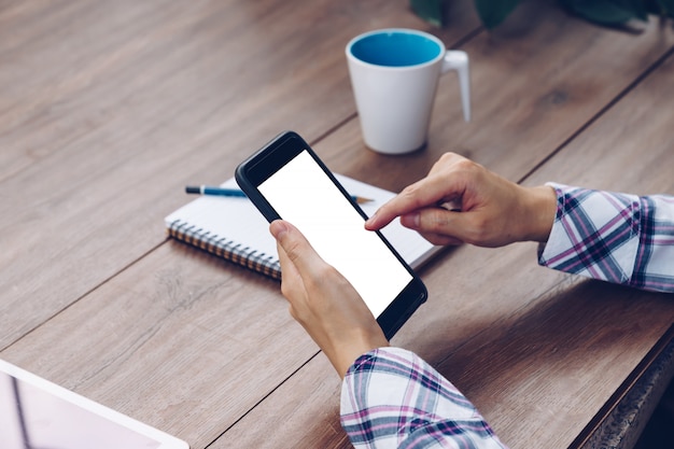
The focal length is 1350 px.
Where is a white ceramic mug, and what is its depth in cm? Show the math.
Location: (401, 85)
Opposite edges: (385, 152), (413, 30)
Apparent size = sqrt((413 - 385)^2 + (152 - 30)^2) = 125 px
Real size ≈ 10.0 cm
Depth = focal length * real size / apparent size = 1350 * 10.0 / 125 = 108.0 cm
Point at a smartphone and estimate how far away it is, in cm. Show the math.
Location: (331, 226)
Opposite edges: (260, 151), (412, 312)
Apparent size = sqrt((412 - 260)^2 + (312 - 151)^2) = 221 px
Real size ≈ 14.5 cm
Depth = focal length * real size / apparent size = 1350 * 14.5 / 221 = 88.6 cm
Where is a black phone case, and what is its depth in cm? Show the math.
Location: (274, 164)
Opposite edges: (258, 151), (413, 310)
Apparent size = sqrt((413 - 258)^2 + (310 - 151)^2) = 222 px
Real size ≈ 14.4 cm
Depth = focal length * real size / apparent size = 1350 * 14.4 / 222 = 87.6 cm
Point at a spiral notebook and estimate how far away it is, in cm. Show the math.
Location: (254, 237)
Opposite edges: (166, 226), (439, 248)
Apparent size = sqrt((439 - 166)^2 + (248 - 226)^2) = 274 px
Real size ≈ 19.9 cm
Depth = focal length * real size / apparent size = 1350 * 19.9 / 274 = 98.0 cm
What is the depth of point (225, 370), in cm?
87.6
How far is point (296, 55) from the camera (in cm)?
125.0
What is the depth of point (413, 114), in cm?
107.4
